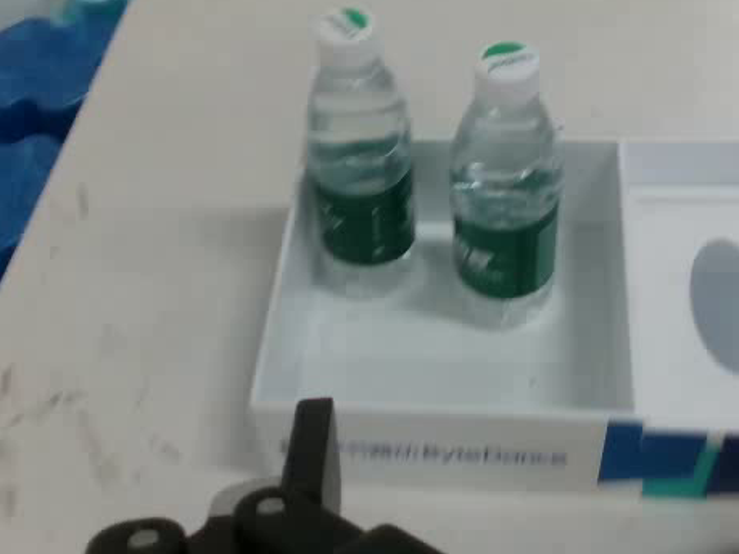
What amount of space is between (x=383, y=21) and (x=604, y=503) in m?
0.45

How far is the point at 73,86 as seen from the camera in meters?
0.83

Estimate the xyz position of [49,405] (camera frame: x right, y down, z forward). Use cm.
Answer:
(-19.3, 7.7, 59.1)

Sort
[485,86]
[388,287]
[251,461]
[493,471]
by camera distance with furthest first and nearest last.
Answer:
[388,287] > [251,461] > [493,471] > [485,86]

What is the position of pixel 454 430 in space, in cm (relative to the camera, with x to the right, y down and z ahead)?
(4.3, 7.7, 48.3)

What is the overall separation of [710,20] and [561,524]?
1.493 feet

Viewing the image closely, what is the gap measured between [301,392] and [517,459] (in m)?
0.14

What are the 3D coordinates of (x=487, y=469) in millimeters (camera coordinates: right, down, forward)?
(62, 102, 511)

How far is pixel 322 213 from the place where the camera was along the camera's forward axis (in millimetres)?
568

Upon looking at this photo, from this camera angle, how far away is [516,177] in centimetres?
49.6

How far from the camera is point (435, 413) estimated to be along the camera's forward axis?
474 mm

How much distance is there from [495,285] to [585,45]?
0.30m

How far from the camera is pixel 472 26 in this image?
792 millimetres

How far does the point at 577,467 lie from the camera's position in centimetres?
49.9

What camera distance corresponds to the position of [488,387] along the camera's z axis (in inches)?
22.35

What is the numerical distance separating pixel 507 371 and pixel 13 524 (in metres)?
0.29

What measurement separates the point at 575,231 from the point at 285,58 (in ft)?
0.96

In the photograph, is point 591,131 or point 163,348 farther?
point 591,131

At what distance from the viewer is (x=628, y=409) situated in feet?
1.59

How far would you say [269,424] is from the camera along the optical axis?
1.611 feet

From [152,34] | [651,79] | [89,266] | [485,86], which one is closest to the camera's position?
[485,86]

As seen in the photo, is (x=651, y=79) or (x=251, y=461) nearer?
(x=251, y=461)

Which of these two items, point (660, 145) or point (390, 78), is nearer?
point (390, 78)
